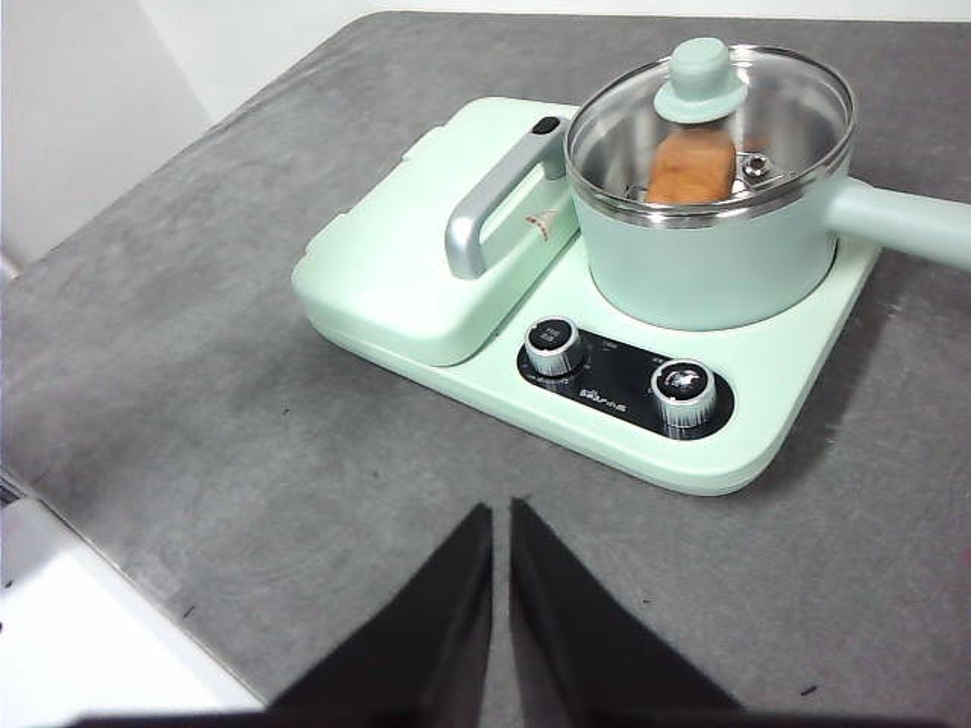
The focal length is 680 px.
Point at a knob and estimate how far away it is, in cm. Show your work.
Pixel: (554, 348)
Endpoints: (554, 317), (554, 376)
Size in pixels = 376 - 317 = 59 px
Actual size ~ 3.6 cm
Distance from the camera = focal length * actual size / size in pixels = 680 * 3.6 / 59 = 41.5 cm
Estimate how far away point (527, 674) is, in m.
0.10
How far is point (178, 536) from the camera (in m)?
0.48
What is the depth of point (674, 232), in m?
0.36
